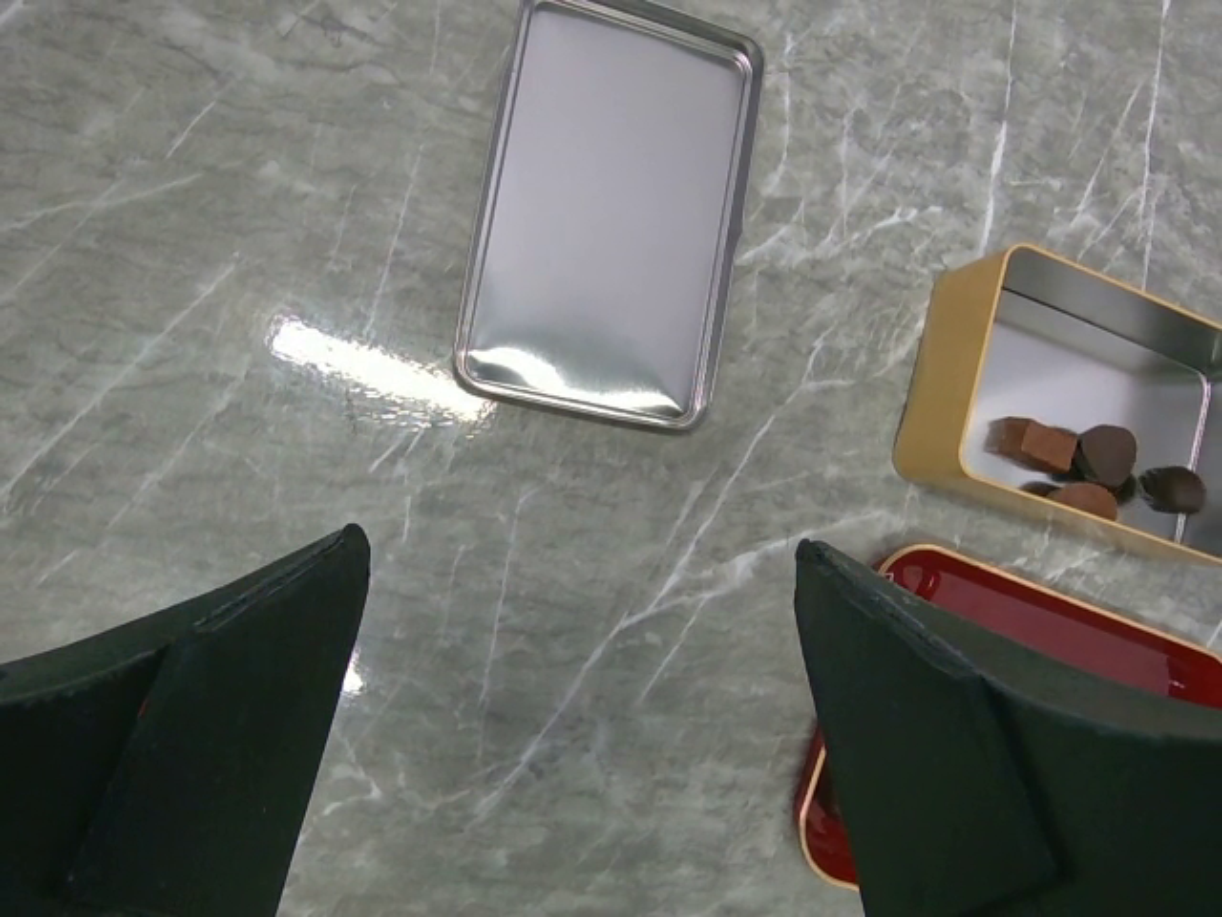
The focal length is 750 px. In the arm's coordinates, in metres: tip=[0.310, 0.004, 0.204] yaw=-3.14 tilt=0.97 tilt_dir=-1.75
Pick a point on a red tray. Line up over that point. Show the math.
Red tray: at (1072, 631)
Going straight down, the gripper lands at: (488, 528)
Offset right in the image ≈ 0.317 m
Offset up in the image ≈ -0.054 m
Image right, in the arm's axes = (cos(yaw), sin(yaw)) = (cos(-3.14), sin(-3.14)) = (-1.000, -0.002)
Image up, in the arm's axes = (-sin(yaw), cos(yaw)) = (0.002, -1.000)
Move = offset right · image right + offset up · image up = 0.317 · (-1.000, -0.002) + (-0.054) · (0.002, -1.000) = (-0.317, 0.053) m
Target = tip + move = (0.310, 0.004) + (-0.317, 0.053) = (-0.007, 0.057) m
Distance to move = √((-0.317)² + 0.053²) = 0.321 m
Lined up before moving (within 0.02 m)? 0.321 ≥ 0.02, so no
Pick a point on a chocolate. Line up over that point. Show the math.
Chocolate: at (1173, 488)
Going straight down, the gripper lands at: (488, 528)
Offset right in the image ≈ 0.361 m
Offset up in the image ≈ 0.025 m
Image right, in the arm's axes = (cos(yaw), sin(yaw)) = (cos(-3.14), sin(-3.14)) = (-1.000, -0.002)
Image up, in the arm's axes = (-sin(yaw), cos(yaw)) = (0.002, -1.000)
Move = offset right · image right + offset up · image up = 0.361 · (-1.000, -0.002) + 0.025 · (0.002, -1.000) = (-0.361, -0.026) m
Target = tip + move = (0.310, 0.004) + (-0.361, -0.026) = (-0.051, -0.022) m
Distance to move = √((-0.361)² + (-0.026)²) = 0.362 m
Lined up before moving (within 0.02 m)? 0.362 ≥ 0.02, so no
